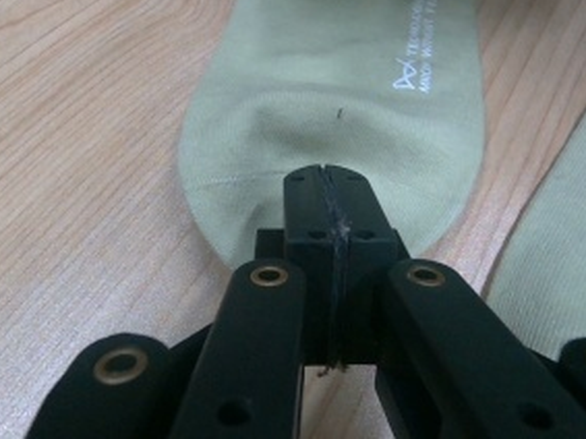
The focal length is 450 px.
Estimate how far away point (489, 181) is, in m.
0.119
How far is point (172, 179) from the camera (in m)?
0.118
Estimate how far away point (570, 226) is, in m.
0.112
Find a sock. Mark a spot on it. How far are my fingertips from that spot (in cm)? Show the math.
Where the fingertips would meet: pixel (318, 220), depth ≈ 11.4 cm
Sock: pixel (342, 81), depth ≈ 11.8 cm
Ahead = object depth − fingertip depth = 11.8 − 11.4 = 0.4 cm
Right of the fingertips ≈ 0.7 cm
Down from the fingertips ≈ -3.6 cm
Total distance = √(ahead² + right² + down²) = √(0.4² + 0.7² + (-3.6)²) = 3.7 cm
